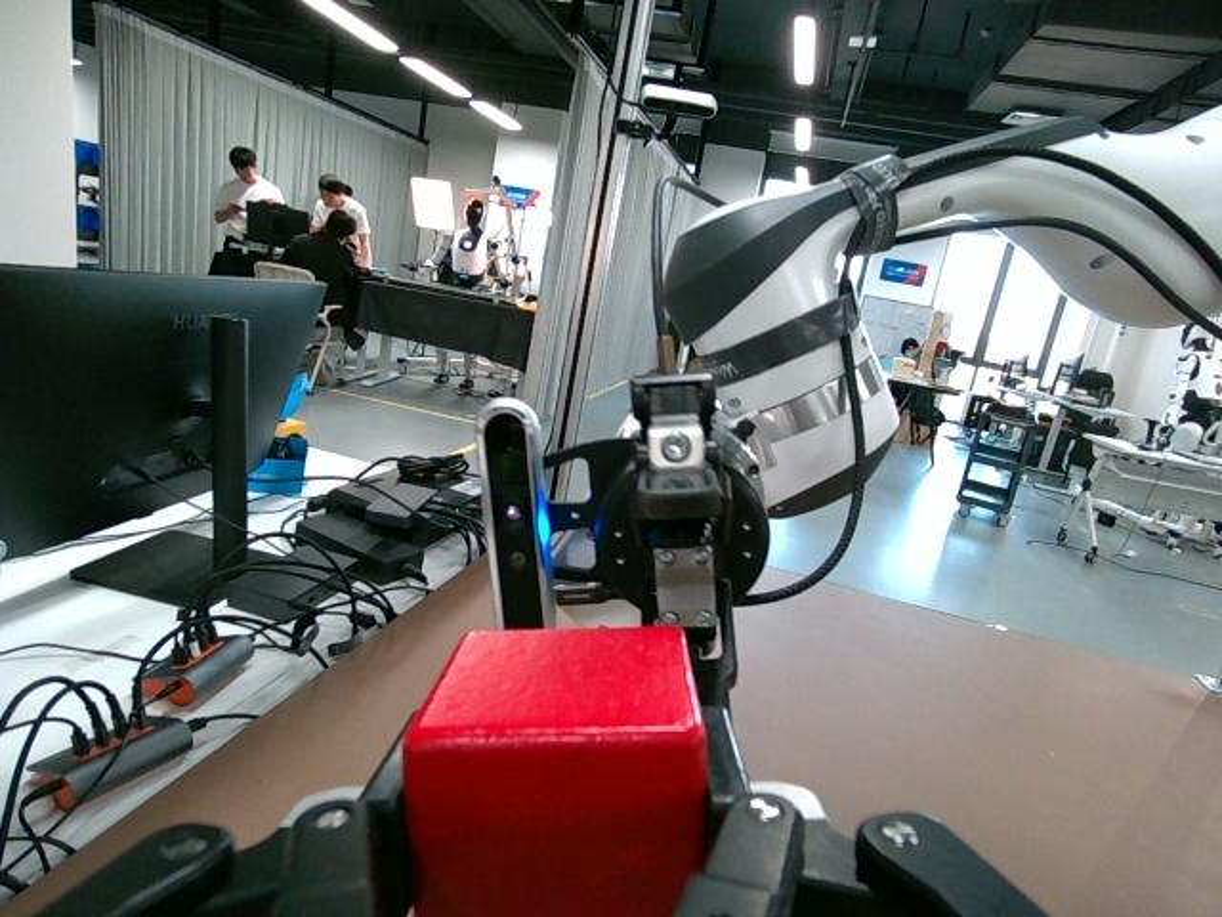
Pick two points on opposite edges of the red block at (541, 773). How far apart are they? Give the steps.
True size ≈ 4.9 cm
Edge pixels: (406, 777), (705, 770)
Size in pixels = sqrt((705 - 406)^2 + (777 - 770)^2) = 299 px
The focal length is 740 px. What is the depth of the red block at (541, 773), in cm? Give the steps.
Depth = focal length * true size / size in pixels = 740 * 4.9 / 299 = 12.1 cm
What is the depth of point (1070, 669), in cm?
116.8
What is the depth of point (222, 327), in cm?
88.2
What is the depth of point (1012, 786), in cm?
82.2
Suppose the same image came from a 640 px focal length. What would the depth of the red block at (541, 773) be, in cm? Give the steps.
Depth = focal length * true size / size in pixels = 640 * 4.9 / 299 = 10.5 cm
